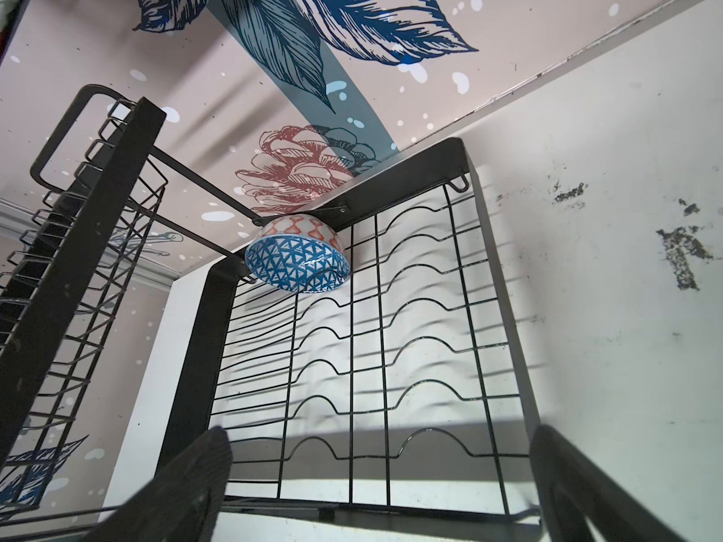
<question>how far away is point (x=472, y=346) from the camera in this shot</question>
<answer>246 millimeters</answer>
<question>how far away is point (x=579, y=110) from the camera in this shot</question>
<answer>287 millimeters</answer>
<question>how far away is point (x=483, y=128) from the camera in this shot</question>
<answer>353 millimeters</answer>
